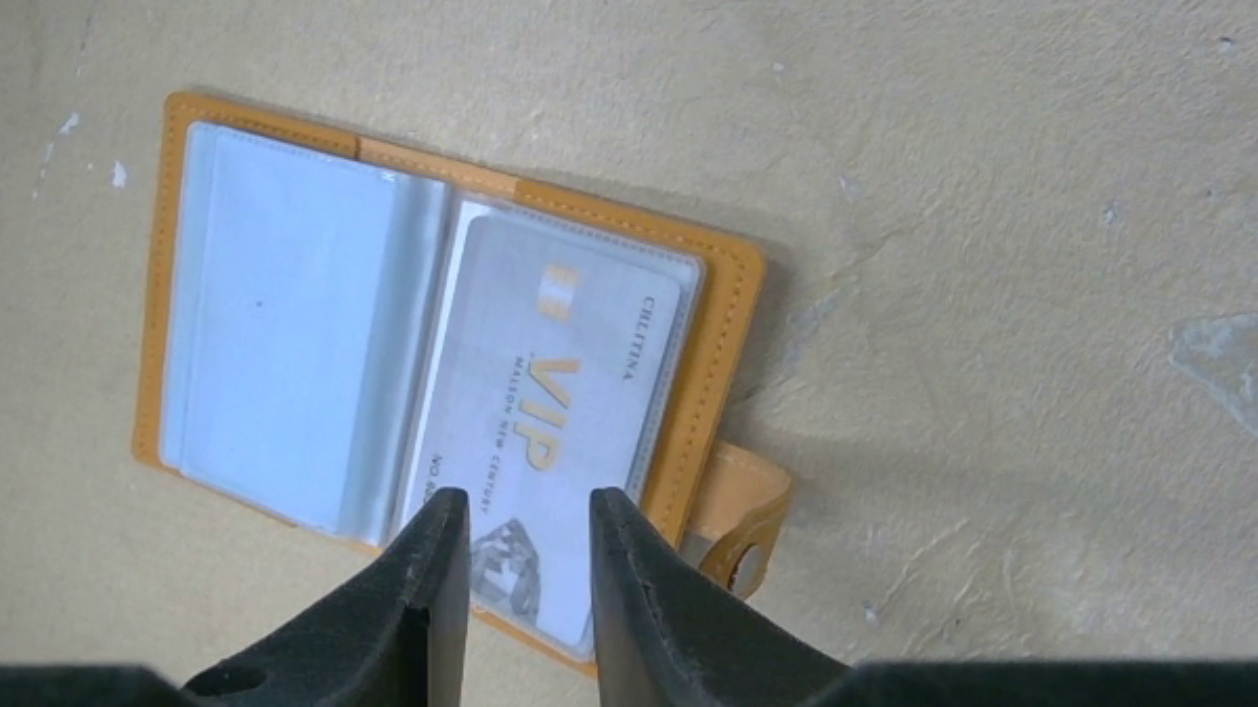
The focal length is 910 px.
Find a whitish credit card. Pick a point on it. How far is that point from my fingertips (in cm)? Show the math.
Where the fingertips would meet: at (527, 505), depth ≈ 15.0 cm
Whitish credit card: at (567, 301), depth ≈ 19.7 cm
Ahead = object depth - fingertip depth = 19.7 - 15.0 = 4.7 cm
Right of the fingertips ≈ 0.8 cm
Down from the fingertips ≈ -3.9 cm
Straight-line distance = √(ahead² + right² + down²) = √(4.7² + 0.8² + (-3.9)²) = 6.2 cm
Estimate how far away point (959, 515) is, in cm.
18.5
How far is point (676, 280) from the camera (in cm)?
18.7
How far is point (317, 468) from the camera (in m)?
0.231
